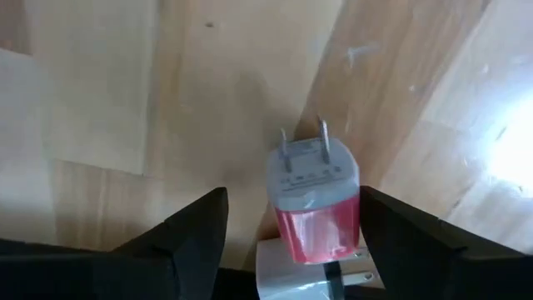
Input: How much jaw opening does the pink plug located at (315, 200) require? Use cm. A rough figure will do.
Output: Maybe 3 cm.
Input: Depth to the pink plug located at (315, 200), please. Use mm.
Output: Approximately 85 mm.
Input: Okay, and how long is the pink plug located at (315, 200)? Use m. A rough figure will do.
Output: I make the pink plug located at (315, 200) about 0.05 m.
